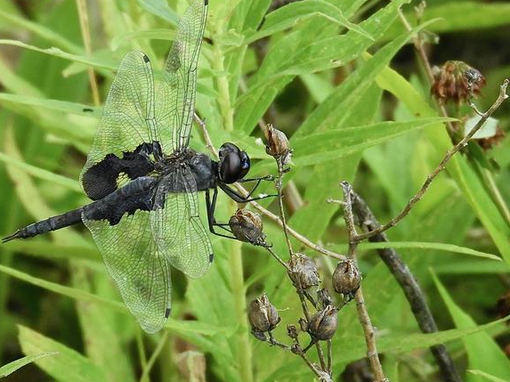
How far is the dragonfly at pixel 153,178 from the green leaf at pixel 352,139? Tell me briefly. Straight-line distance, the dragonfly at pixel 153,178 to the green leaf at pixel 352,139: 5 centimeters.
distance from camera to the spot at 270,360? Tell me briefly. Looking through the camera, the spot at 270,360 is about 32 centimeters away.
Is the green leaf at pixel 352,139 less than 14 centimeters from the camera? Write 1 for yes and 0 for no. 0
